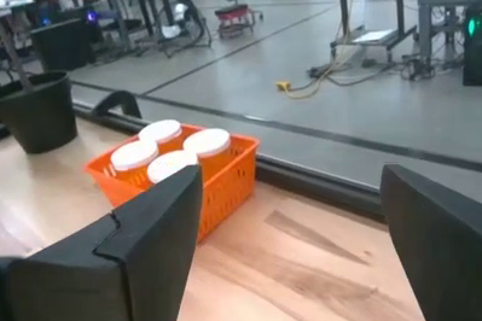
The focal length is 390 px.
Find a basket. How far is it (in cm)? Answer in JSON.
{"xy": [227, 188], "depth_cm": 35.6}
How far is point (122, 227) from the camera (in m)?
0.069
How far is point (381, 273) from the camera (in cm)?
28.8
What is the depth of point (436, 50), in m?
2.962
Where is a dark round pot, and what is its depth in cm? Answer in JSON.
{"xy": [34, 111], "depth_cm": 56.5}
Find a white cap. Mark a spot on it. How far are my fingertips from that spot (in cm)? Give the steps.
Where the fingertips would meet: pixel (293, 179), depth ≈ 10.9 cm
White cap: pixel (169, 158), depth ≈ 35.6 cm
Forward = object depth − fingertip depth = 35.6 − 10.9 = 24.7 cm
Right of the fingertips ≈ -8.8 cm
Down from the fingertips ≈ 2.3 cm
Straight-line distance = √(forward² + right² + down²) = √(24.7² + (-8.8)² + 2.3²) = 26.3 cm
